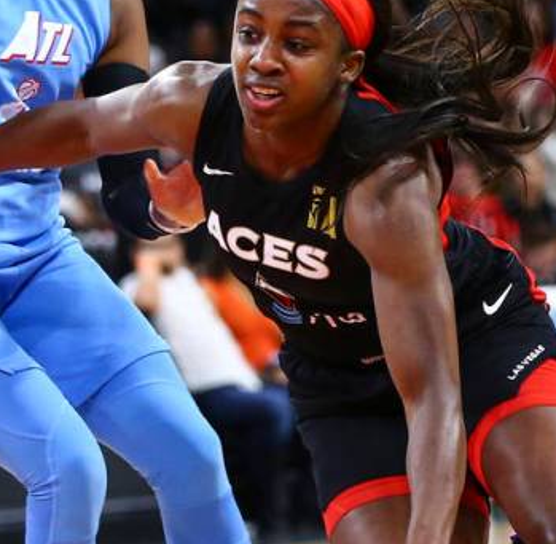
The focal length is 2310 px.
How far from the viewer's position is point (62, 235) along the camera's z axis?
5.23m

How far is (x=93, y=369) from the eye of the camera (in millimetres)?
4969

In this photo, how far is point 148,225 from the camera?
5098 mm

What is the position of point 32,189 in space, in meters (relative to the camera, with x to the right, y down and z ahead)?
(-0.54, -0.18, 5.11)

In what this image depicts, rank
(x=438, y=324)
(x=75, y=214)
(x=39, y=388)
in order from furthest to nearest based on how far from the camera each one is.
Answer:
(x=75, y=214) > (x=39, y=388) > (x=438, y=324)

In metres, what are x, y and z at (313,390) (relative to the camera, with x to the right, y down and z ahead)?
(0.07, 0.25, 4.88)

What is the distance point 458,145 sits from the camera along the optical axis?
4.67m

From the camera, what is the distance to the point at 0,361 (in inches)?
190

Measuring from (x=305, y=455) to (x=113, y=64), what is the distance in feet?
25.0

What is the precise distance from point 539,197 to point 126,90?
9686 millimetres

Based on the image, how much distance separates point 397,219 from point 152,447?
1.01 meters

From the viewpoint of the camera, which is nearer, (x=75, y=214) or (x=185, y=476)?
(x=185, y=476)

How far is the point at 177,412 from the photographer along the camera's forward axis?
4900mm

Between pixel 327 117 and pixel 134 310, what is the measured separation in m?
0.97

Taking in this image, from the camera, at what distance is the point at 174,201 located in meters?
4.88

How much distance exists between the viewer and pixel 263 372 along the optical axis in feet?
42.0

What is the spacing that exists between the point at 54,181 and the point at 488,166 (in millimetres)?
1113

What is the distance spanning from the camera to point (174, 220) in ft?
16.2

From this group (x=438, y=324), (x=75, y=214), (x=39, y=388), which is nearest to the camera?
(x=438, y=324)

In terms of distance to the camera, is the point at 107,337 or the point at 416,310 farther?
the point at 107,337

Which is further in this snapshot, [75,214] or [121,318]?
[75,214]

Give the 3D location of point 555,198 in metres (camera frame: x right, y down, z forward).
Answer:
(1.83, -0.48, 15.29)

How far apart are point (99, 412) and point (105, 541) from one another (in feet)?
24.0
